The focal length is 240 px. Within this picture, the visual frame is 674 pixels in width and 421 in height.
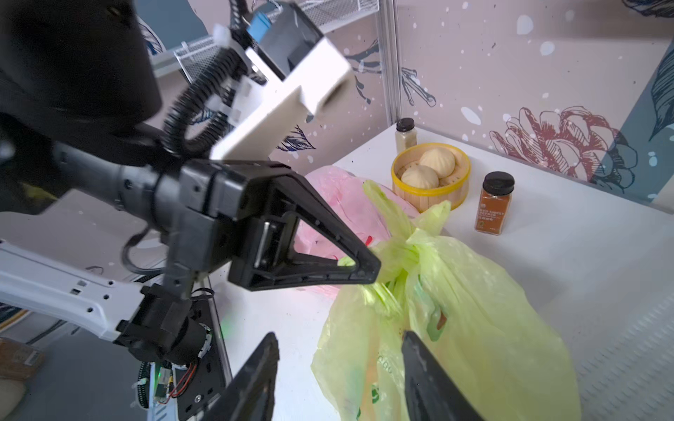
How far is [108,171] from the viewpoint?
0.142 metres

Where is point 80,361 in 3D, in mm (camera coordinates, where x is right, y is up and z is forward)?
(-519, -288, 475)

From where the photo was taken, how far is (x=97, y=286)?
0.312m

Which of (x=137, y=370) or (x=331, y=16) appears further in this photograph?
(x=331, y=16)

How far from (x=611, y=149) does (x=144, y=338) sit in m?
0.836

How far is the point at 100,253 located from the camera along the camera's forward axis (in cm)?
56.2

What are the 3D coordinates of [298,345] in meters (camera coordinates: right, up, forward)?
(-0.067, -0.214, 0.393)

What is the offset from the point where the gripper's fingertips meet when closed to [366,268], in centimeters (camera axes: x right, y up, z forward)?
(1.7, 1.6, 5.1)

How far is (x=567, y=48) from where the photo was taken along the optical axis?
0.431 m

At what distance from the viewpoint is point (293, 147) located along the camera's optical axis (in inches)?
28.07

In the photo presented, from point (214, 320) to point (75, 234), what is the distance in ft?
1.230

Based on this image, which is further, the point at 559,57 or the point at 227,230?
the point at 559,57

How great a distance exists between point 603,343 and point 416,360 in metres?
0.391

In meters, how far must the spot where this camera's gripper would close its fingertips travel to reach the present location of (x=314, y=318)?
0.350

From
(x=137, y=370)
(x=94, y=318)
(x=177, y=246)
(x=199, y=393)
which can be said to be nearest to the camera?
(x=177, y=246)

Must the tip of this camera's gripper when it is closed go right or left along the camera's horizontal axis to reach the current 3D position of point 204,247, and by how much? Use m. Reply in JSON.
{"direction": "left", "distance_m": 0.064}

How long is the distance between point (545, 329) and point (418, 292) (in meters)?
0.078

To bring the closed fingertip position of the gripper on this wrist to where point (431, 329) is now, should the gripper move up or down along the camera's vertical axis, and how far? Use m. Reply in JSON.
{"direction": "down", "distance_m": 0.025}

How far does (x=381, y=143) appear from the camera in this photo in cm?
74.2

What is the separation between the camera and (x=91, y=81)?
10.7 centimetres

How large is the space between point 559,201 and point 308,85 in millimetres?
550

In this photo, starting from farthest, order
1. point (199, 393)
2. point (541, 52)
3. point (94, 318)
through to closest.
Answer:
point (541, 52) → point (199, 393) → point (94, 318)

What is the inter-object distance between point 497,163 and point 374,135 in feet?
1.373

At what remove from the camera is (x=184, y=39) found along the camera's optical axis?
0.479 metres

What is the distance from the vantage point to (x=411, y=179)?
0.490m

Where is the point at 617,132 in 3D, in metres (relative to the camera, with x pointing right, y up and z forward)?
(0.509, 0.128, 0.430)

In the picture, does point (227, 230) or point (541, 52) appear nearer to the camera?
point (227, 230)
